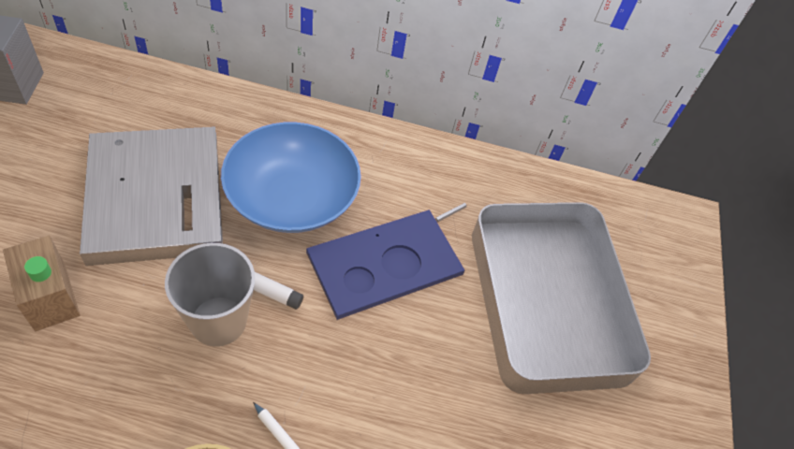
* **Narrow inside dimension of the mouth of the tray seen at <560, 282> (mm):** 147
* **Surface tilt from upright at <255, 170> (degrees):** 57
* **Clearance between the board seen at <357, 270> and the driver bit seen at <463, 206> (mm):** 4
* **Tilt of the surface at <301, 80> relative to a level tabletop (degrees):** 90
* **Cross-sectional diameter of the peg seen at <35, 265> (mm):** 19
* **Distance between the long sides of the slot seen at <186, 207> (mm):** 11
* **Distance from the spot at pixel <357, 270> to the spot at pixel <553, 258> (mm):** 232
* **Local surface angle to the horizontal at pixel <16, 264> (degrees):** 0
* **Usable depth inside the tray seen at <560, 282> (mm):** 37
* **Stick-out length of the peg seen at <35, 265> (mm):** 15
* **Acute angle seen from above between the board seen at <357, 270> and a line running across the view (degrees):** 25
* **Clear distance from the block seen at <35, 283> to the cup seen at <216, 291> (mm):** 99
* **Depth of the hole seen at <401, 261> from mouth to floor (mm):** 6
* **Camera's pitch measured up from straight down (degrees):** 35
